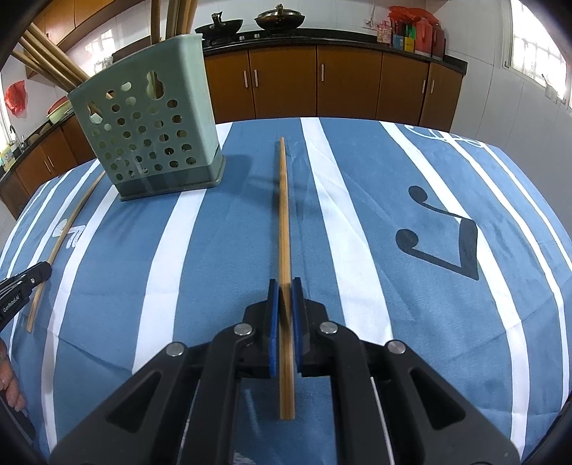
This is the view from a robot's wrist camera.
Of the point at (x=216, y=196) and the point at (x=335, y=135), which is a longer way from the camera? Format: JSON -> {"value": "point at (x=335, y=135)"}
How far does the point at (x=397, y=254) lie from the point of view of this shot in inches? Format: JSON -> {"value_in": 5.6}
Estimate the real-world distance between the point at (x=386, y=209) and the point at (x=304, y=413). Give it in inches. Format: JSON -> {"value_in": 6.4}
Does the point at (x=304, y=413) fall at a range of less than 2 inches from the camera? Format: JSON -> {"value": false}
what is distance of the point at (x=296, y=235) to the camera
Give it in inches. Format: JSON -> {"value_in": 6.2}
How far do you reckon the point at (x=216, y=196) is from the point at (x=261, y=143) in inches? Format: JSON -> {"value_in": 4.0}
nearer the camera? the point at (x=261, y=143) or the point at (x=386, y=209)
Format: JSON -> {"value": "point at (x=386, y=209)"}
